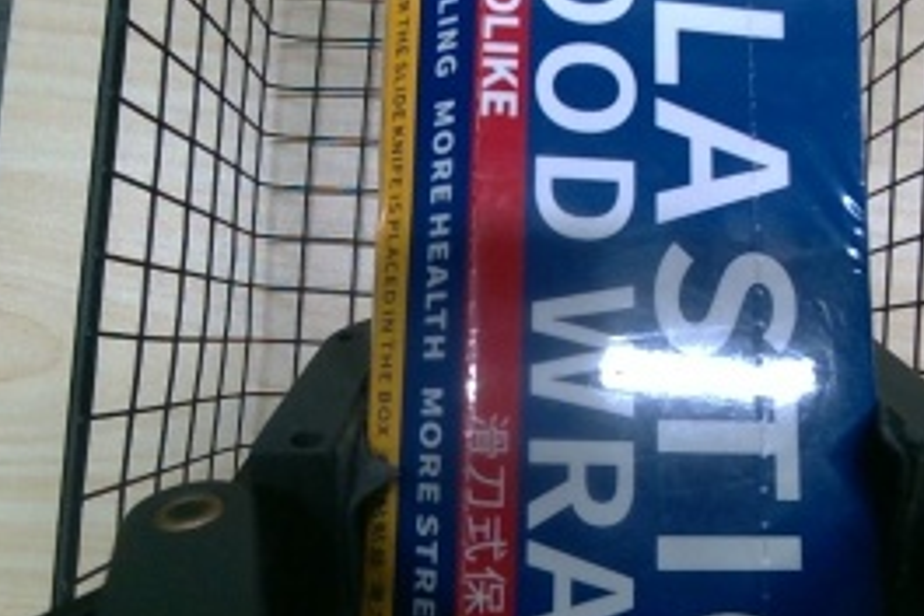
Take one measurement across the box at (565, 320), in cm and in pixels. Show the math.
Physical size ≈ 5.1 cm
Opposite edges: (376, 320), (866, 320)
Size in pixels = 866 - 376 = 490 px
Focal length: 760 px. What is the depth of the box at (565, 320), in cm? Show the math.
Depth = focal length * physical size / size in pixels = 760 * 5.1 / 490 = 7.9 cm
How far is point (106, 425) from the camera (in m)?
0.191
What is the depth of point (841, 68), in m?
0.082
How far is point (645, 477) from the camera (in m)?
0.074
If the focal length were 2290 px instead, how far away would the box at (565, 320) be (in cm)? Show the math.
Depth = focal length * physical size / size in pixels = 2290 * 5.1 / 490 = 23.8 cm
